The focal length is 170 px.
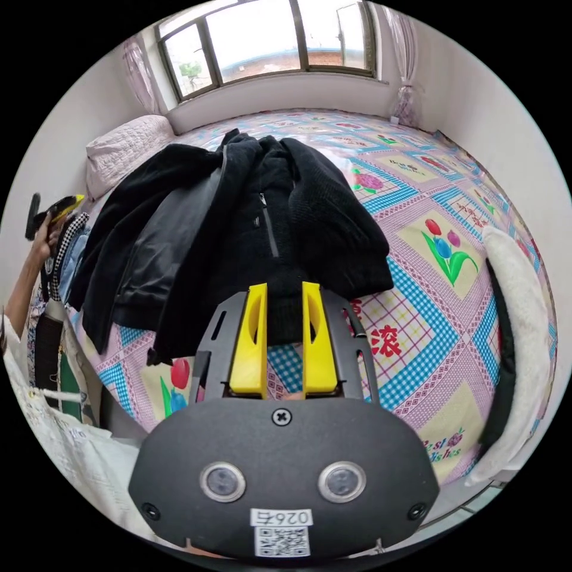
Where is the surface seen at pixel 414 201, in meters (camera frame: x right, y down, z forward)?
(0.323, -0.224, 0.314)

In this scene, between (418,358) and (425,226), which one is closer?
(418,358)

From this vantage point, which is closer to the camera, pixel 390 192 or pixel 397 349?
pixel 397 349

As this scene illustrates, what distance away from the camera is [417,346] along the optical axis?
19.1cm

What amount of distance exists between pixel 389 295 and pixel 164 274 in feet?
1.296

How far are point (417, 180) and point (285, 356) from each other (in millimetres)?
618

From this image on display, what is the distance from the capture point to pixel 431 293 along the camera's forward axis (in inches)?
8.64

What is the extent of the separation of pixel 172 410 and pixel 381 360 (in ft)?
1.064

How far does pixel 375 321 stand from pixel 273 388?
166mm

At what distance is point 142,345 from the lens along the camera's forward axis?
23.5 cm

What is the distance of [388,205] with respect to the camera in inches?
12.29

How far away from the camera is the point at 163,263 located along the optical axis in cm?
28.1

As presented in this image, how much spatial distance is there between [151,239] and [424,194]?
722 millimetres

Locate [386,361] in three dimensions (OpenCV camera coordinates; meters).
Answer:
(0.136, 0.096, 0.190)

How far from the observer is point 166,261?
0.284 m

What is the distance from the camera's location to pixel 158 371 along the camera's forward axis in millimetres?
217

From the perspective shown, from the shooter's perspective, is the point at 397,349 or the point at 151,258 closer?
the point at 397,349

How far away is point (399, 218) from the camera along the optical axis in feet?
0.958

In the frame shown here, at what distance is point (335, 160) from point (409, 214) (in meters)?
0.297

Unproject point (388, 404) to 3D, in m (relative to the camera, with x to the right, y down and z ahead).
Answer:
(0.136, 0.151, 0.166)

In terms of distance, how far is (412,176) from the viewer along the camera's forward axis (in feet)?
1.215
